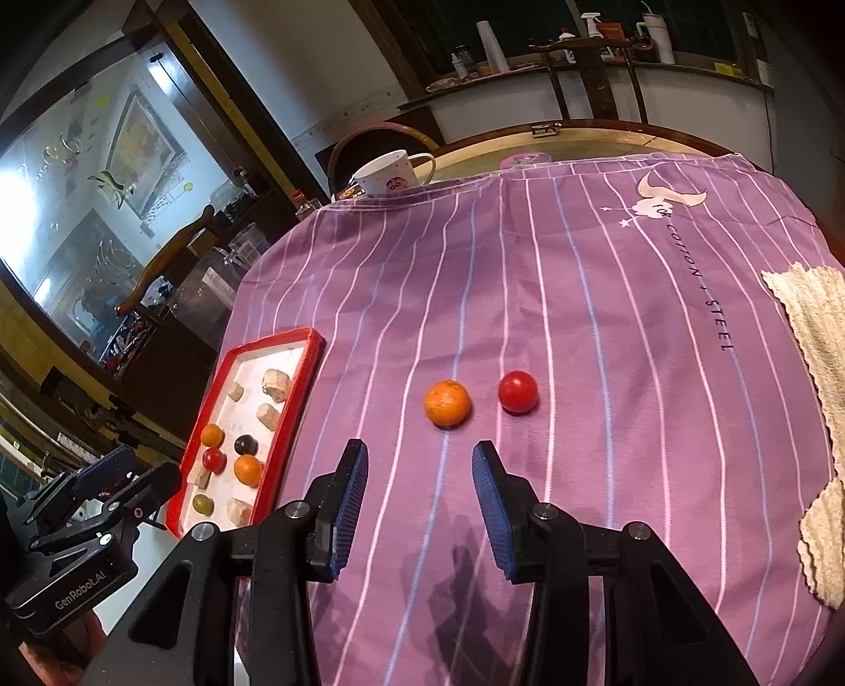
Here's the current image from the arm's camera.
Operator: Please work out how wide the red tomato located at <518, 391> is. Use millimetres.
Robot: 30 mm
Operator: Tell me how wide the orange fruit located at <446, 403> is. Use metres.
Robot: 0.037 m
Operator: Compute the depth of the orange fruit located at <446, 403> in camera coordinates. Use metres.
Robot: 0.242 m
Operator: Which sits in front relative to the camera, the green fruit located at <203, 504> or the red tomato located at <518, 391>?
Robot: the red tomato
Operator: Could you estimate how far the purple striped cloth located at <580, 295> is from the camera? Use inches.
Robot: 10.7 in
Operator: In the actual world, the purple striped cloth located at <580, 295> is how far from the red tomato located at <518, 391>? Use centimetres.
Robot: 12.7 cm
